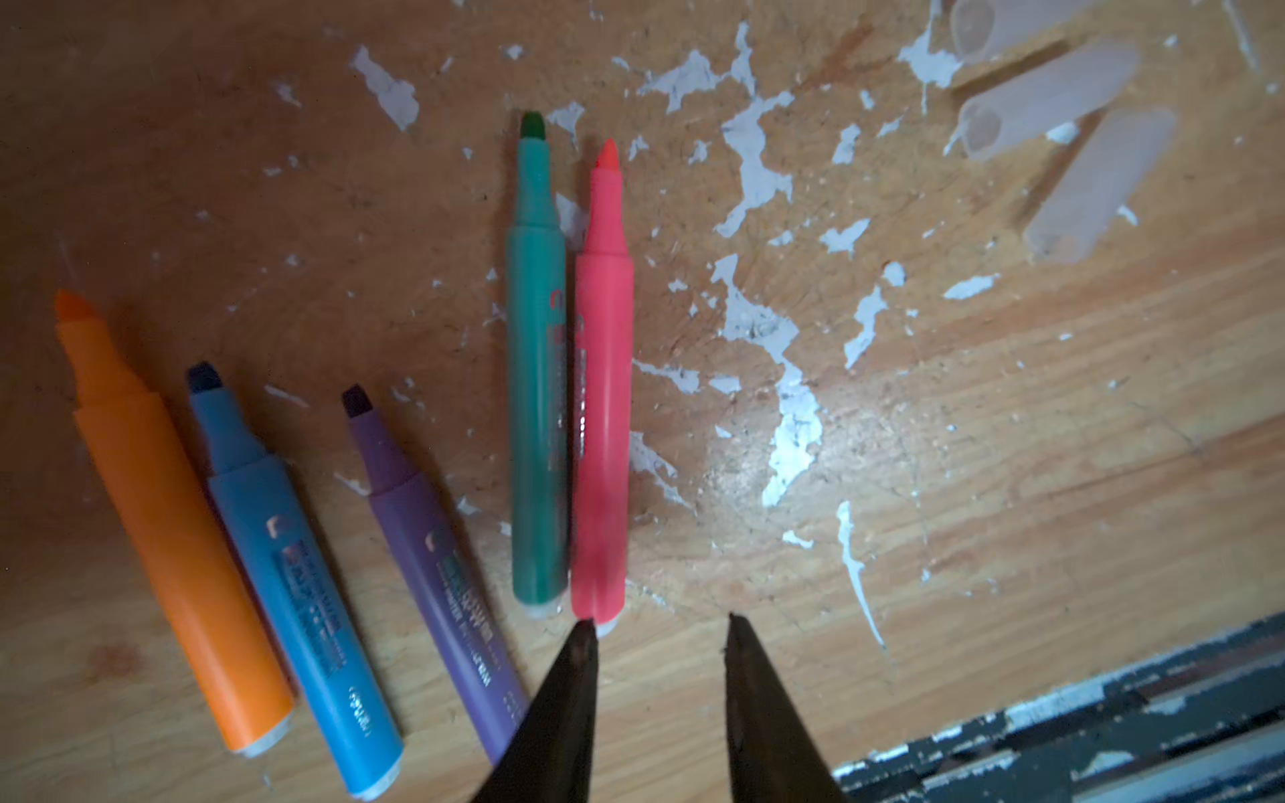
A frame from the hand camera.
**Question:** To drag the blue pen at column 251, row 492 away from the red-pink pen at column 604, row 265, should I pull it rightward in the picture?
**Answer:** no

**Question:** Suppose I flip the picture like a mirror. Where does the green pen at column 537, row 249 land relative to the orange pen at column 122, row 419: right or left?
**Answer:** left

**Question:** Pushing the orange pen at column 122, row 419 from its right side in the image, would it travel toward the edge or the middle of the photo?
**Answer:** the edge

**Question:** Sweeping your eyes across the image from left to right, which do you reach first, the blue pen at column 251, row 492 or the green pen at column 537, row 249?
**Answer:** the blue pen

